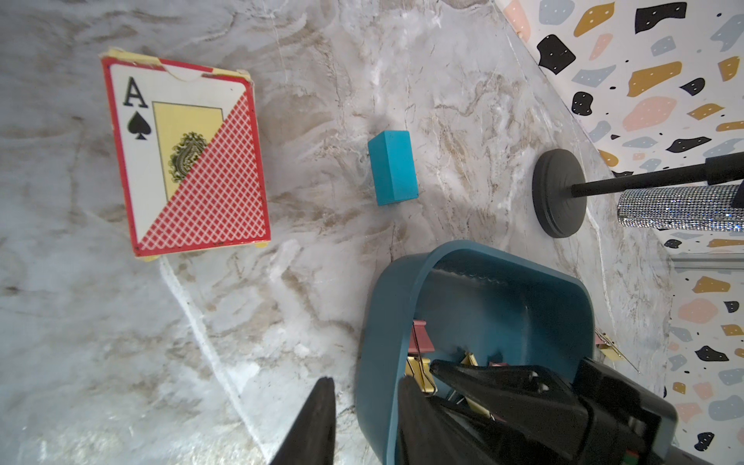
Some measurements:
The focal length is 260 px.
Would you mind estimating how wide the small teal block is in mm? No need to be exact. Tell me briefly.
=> Around 33 mm across.
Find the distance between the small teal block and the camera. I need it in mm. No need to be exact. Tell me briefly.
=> Depth: 198 mm.
